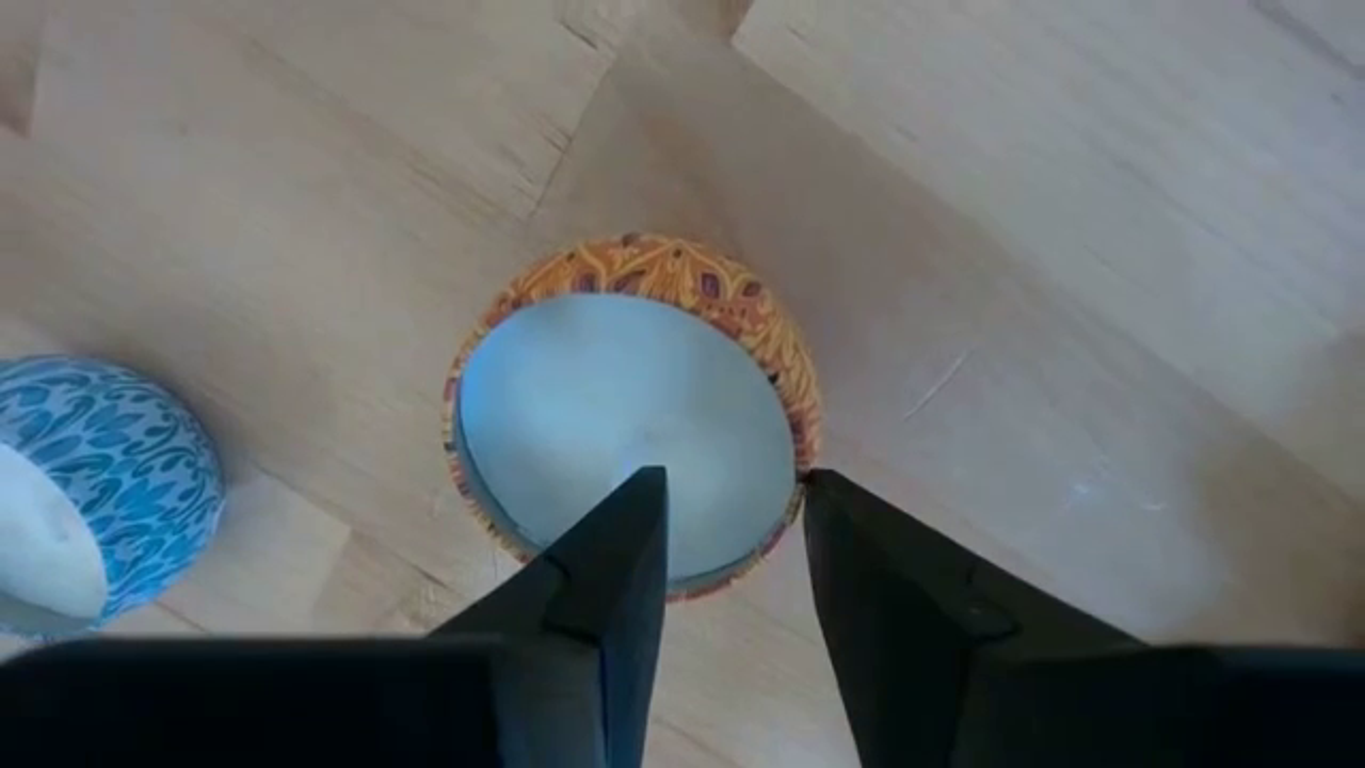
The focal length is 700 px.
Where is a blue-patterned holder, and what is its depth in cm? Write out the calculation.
Pixel: (97, 425)
Opposite edges: (65, 357), (171, 580)
Span in pixels = √((171 - 65)² + (580 - 357)²) = 247 px
Actual span ≈ 5.4 cm
Depth = focal length · actual span / span in pixels = 700 · 5.4 / 247 = 15.3 cm
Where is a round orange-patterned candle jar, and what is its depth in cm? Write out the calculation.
Pixel: (632, 365)
Opposite edges: (456, 362), (816, 454)
Span in pixels = √((816 - 456)² + (454 - 362)²) = 372 px
Actual span ≈ 5.6 cm
Depth = focal length · actual span / span in pixels = 700 · 5.6 / 372 = 10.5 cm
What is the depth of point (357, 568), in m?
0.179
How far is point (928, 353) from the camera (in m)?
0.129
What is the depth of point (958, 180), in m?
0.116
